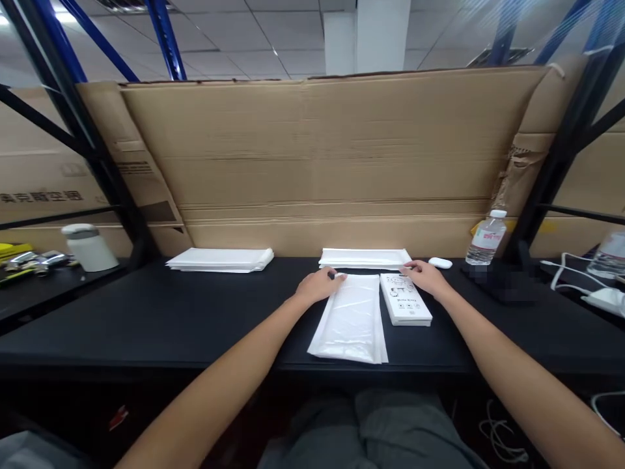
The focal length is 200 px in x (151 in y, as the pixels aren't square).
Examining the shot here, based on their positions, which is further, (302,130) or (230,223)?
(230,223)

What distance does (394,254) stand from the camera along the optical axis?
569 mm

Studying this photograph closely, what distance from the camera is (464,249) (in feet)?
1.854

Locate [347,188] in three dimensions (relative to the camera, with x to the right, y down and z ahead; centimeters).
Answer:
(10.0, -16.9, 54.5)

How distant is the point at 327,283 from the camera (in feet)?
1.403

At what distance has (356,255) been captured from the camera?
583 mm

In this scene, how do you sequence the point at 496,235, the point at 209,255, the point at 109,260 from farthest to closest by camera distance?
the point at 109,260 → the point at 209,255 → the point at 496,235

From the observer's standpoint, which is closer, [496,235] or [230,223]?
[496,235]

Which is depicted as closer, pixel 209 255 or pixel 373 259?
pixel 373 259

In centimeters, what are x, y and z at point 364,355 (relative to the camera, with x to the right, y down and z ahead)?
(7.6, 23.1, 29.0)

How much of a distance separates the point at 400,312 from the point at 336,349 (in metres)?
0.137

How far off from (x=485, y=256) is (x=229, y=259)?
0.729m

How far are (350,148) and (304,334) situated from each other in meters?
0.536

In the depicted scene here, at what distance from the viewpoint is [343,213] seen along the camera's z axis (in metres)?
0.578

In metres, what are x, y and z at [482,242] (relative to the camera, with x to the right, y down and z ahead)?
(0.464, 0.029, 0.489)

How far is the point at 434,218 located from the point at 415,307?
34.8 centimetres

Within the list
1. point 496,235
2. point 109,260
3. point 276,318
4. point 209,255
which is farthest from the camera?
point 109,260

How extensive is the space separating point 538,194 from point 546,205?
0.153 ft

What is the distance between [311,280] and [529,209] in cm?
63.3

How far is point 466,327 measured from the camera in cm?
28.7

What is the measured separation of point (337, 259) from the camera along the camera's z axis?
57.1 cm

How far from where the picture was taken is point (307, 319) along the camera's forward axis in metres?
0.368

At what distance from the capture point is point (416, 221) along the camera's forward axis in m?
0.553
